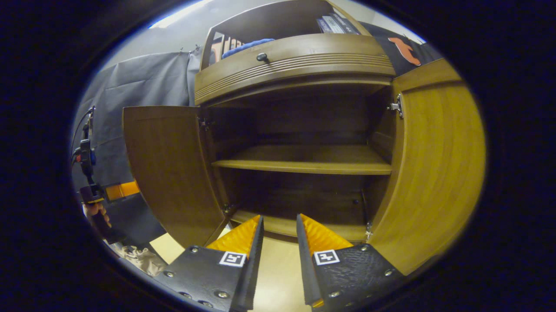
Q: Estimate depth: the point at (212, 171). (in cm) Round it. Just the number.
A: 41
Q: Guess how far the point at (163, 183) is from the lens. (in cm) Round it. Just the number.
A: 24
Q: How far does the camera sit from the point at (238, 130) in cm? Round it. Just the number.
A: 52
Q: What is the Euclidean distance between the point at (163, 183) and the point at (238, 130) in cm? Round it. Just the number.
A: 36
Q: Let me check the distance from the point at (222, 239) to the point at (212, 171). (in cm) Round it. Just the number.
A: 36
Q: how far past the point at (222, 239) is the point at (186, 71), depth-wise
(in cm) Round it. Just the number.
A: 56
Q: distance from camera to the point at (362, 116) in cm? Round it. Just the number.
A: 41
